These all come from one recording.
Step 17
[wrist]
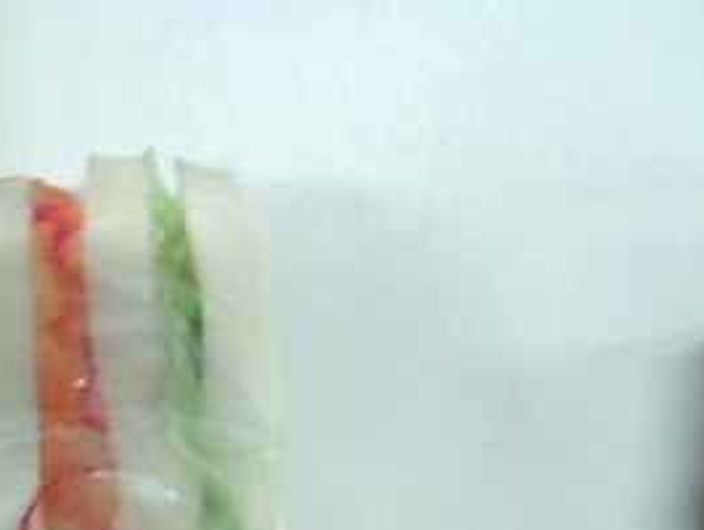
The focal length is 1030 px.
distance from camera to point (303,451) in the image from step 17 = 25.1 cm.
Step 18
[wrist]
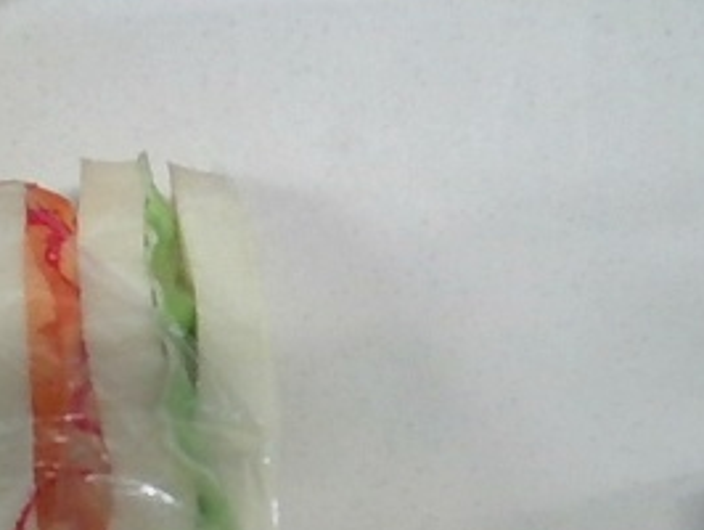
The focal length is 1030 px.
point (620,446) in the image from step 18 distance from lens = 23.7 cm.
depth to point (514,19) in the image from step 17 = 25.2 cm.
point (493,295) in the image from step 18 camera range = 23.2 cm.
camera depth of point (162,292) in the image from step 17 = 11.4 cm.
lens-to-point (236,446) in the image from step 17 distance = 10.9 cm.
